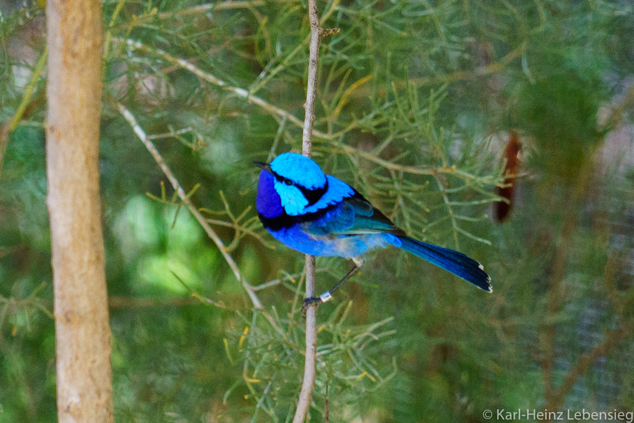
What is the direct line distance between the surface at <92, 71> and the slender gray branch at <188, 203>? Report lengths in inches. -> ~3 in
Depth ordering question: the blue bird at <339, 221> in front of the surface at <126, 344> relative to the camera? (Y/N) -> Y
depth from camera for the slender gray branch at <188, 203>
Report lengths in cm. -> ~41 cm
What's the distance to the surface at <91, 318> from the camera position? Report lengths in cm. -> ~36 cm
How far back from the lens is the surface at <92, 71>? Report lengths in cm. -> ~35 cm
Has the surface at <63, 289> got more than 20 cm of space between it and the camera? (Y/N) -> Y
